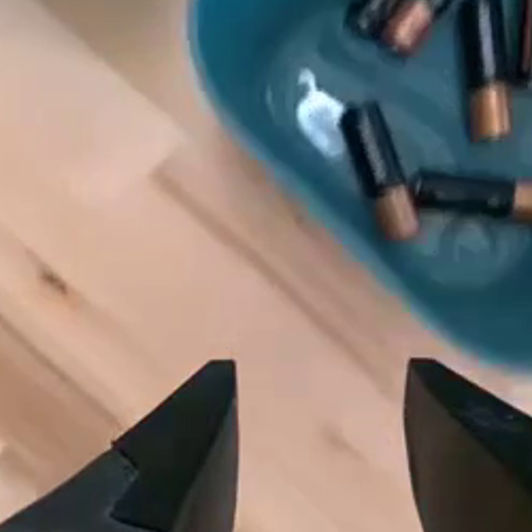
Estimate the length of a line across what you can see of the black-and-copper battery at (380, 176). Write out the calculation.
True size ≈ 4.9 cm
Edges: (357, 105), (401, 238)
Size in the image = √((401 - 357)² + (238 - 105)²) = 140 px
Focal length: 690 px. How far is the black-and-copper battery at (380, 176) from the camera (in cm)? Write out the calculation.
Depth = focal length · true size / size in the image = 690 · 4.9 / 140 = 24.2 cm
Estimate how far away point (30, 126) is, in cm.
25.3
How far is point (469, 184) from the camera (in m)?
0.237
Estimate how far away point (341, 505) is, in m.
0.254
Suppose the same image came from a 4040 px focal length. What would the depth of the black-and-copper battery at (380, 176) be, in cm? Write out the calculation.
Depth = focal length · true size / size in the image = 4040 · 4.9 / 140 = 141.4 cm
